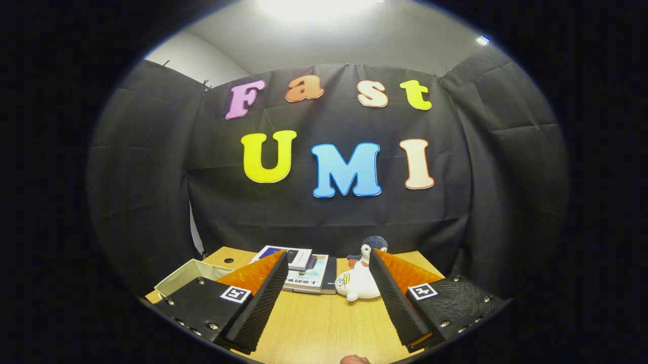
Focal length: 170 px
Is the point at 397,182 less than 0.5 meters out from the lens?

No

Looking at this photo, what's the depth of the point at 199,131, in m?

0.882 meters

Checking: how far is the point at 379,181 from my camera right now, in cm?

84.3 centimeters

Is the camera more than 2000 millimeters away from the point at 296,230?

No

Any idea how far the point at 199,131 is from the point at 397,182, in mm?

1396 millimeters

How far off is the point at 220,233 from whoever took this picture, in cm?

89.8 centimeters

